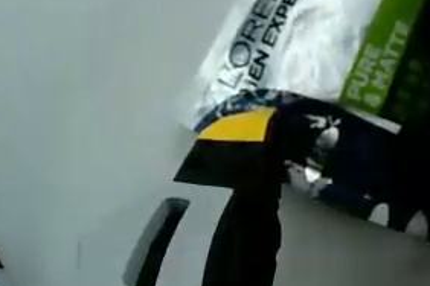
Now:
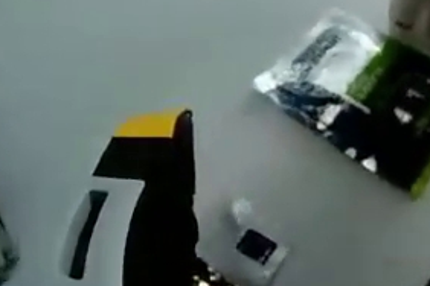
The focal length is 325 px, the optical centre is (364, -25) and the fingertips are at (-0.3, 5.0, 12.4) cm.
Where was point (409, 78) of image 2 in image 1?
out of view
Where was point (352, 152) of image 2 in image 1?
[383, 214]
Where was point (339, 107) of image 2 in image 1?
[333, 132]
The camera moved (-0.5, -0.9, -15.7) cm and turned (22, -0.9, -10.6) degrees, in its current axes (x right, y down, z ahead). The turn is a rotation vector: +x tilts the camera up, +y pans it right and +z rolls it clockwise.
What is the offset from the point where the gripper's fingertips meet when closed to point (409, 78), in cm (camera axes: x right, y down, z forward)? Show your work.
In image 1: out of view, so can't triangulate
Estimated depth ≈ 26.8 cm
Right of the camera ≈ 3.9 cm
Down from the camera ≈ 8.9 cm
From the fingertips = (right, down, depth) - fingertips = (3.9, 8.9, 26.8) - (-0.3, 5.0, 12.4) = (4.2, 3.9, 14.4) cm
Would the fingertips close on that exact spot? no
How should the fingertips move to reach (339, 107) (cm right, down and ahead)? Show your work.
In image 1: (333, 132)
Lens distortion: significant, but it mostly cancels in the depth
Corrected for the turn = (333, 132) rotated by (-22, 0.9, 10.6) degrees = (277, 319)
Parallax in y = 319 - 107 = 212 px
Pixels from centre = 319 - (-25) = 344 px
Depth = (focal length · move down - pixels from centre · move ahead) / parallax = (325 · (-0.9) - 344 · (-15.7)) / 212 = (-292.5 - (-5400.8)) / 212 = 5108.3 / 212 = 24.1 cm
Right of the camera ≈ -2.0 cm
Down from the camera ≈ 10.5 cm
From the fingertips = (right, down, depth) - fingertips = (-2.0, 10.5, 24.1) - (-0.3, 5.0, 12.4) = (-1.7, 5.5, 11.7) cm
Would the fingertips close on that exact spot? no
